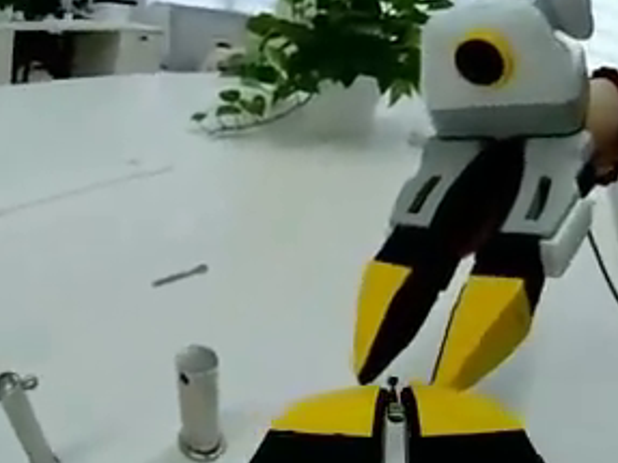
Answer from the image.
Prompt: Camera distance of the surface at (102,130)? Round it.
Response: Roughly 0.67 m.

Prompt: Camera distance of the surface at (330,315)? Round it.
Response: Roughly 0.35 m.

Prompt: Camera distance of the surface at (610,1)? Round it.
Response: Roughly 1.78 m.

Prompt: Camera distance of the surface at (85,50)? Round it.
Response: Roughly 3.18 m.

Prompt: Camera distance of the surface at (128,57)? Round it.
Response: Roughly 2.99 m.

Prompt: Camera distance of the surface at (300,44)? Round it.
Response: Roughly 0.77 m.

